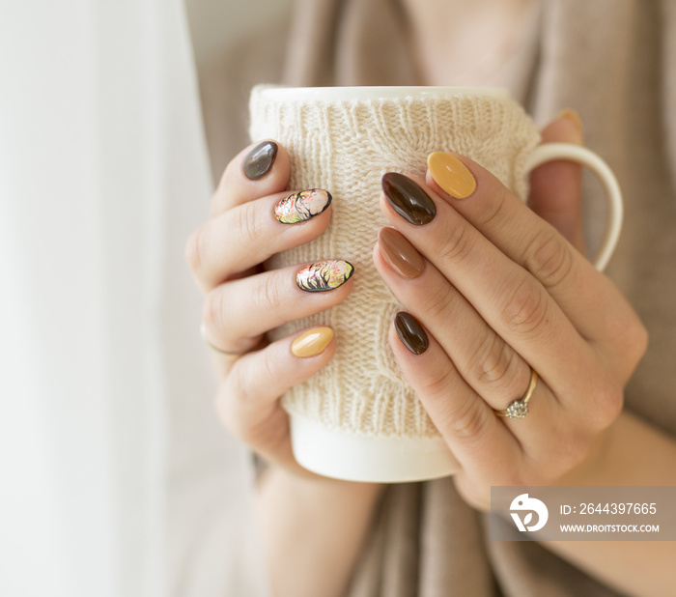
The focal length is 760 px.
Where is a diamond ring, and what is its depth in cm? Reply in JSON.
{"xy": [521, 402], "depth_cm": 22.4}
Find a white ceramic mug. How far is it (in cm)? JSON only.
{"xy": [352, 170], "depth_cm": 19.4}
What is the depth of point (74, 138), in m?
0.19
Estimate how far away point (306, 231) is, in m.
0.20
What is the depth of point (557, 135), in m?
0.25
